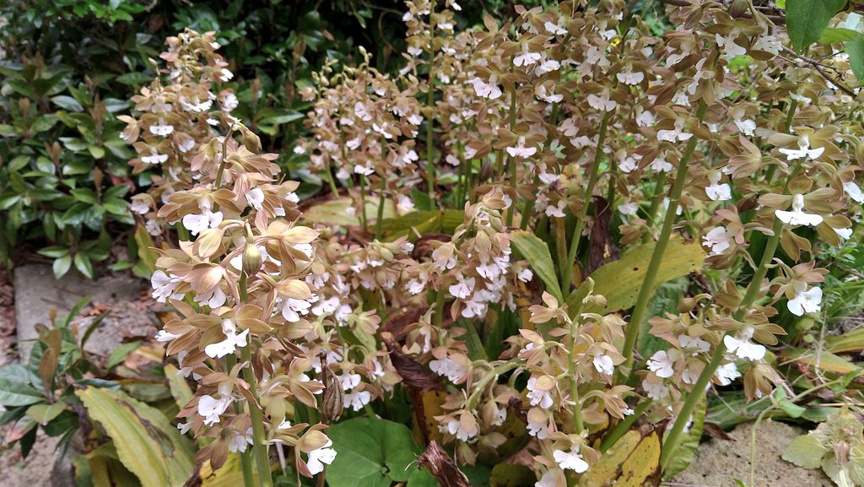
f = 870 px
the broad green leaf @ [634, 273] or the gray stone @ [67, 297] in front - The broad green leaf.
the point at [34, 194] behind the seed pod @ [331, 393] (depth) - 16.4 inches.
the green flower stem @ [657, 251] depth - 20.0 inches.
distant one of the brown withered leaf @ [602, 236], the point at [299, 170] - The point at [299, 170].
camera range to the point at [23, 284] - 36.5 inches.
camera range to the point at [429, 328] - 20.4 inches.
